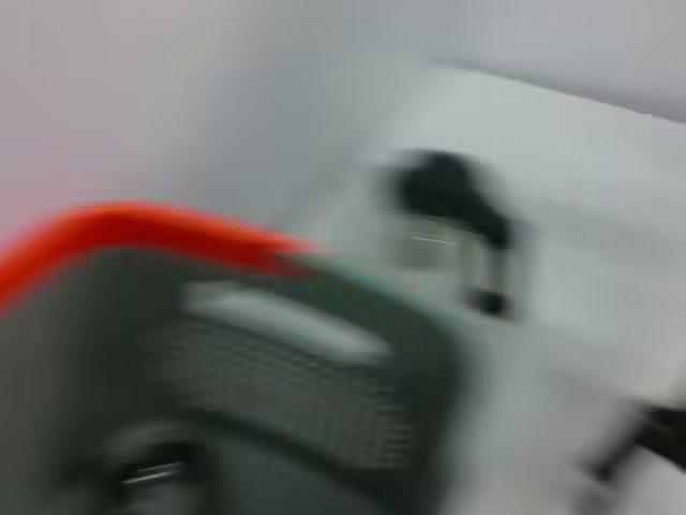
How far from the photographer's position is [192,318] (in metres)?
0.399

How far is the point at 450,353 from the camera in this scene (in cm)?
31.9

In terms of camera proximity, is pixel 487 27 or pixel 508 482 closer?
pixel 508 482

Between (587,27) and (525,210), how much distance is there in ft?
0.870

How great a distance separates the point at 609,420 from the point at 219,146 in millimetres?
346

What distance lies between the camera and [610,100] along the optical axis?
2.655ft

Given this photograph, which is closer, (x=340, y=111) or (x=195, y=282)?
(x=195, y=282)

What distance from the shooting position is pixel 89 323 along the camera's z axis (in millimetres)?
376

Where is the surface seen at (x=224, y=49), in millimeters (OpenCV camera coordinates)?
(-69, -132, 408)

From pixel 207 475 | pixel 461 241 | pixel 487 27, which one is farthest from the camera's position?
pixel 487 27

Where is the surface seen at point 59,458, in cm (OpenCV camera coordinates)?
(-16.9, 12.0, 40.2)

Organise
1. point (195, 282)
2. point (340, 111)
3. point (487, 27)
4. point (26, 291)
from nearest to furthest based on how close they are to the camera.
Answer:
point (26, 291) → point (195, 282) → point (340, 111) → point (487, 27)

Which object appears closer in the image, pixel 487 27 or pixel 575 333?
pixel 575 333

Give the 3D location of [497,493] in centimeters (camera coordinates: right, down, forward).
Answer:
(10.9, 15.6, 44.5)

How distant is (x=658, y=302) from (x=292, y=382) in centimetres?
35.2

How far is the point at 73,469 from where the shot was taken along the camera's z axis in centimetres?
41.9

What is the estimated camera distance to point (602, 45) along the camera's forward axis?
2.525ft

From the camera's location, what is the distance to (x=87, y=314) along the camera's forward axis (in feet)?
1.219

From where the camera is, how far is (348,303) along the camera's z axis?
0.339 metres

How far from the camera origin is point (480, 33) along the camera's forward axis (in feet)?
2.697

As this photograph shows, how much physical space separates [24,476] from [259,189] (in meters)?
0.256

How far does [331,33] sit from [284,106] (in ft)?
0.232

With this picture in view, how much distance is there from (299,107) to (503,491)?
32.0 cm
